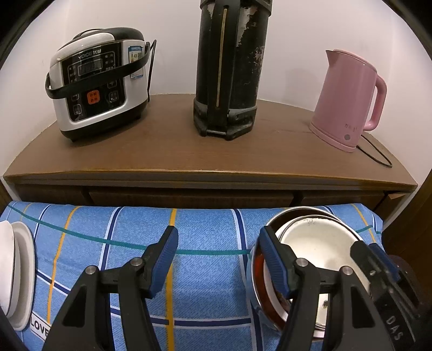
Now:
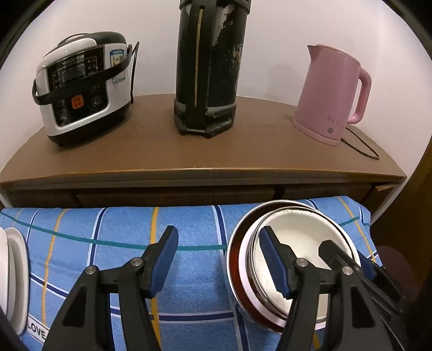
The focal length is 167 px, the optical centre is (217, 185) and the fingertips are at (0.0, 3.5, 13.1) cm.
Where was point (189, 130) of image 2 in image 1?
[210, 131]
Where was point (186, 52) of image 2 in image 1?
[209, 52]
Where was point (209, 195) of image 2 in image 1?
[228, 198]
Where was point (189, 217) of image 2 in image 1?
[208, 221]
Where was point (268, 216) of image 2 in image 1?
[293, 223]
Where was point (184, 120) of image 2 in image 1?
[205, 120]
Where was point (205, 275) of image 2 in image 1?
[224, 281]
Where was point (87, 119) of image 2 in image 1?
[103, 115]
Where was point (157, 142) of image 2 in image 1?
[176, 142]
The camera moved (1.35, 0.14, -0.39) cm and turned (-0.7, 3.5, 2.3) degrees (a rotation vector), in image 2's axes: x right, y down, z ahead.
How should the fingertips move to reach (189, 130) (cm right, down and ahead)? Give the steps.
Match in image 1: (210, 131)
Lens distortion: small
Without the rotation = (210, 131) rotated by (0.7, -3.5, -2.3) degrees = (197, 129)
Disparity in x = 197 − 189 = 8 px, too small to triangulate
Depth ≈ 25.3 cm
Right of the camera ≈ -4.4 cm
Down from the camera ≈ -8.9 cm
From the fingertips = (right, down, depth) − fingertips = (-4.4, -8.9, 25.3) − (0.0, 3.5, 13.1) = (-4.4, -12.4, 12.2) cm
Is that point where the fingertips would close? no
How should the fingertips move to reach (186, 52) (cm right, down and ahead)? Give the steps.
Match in image 1: (209, 52)
Lens distortion: too large to triangulate
Depth ≈ 16.4 cm
Right of the camera ≈ -4.0 cm
Down from the camera ≈ -17.5 cm
From the fingertips = (right, down, depth) − fingertips = (-4.0, -17.5, 16.4) − (0.0, 3.5, 13.1) = (-4.0, -21.0, 3.3) cm
Is that point where the fingertips would close? no
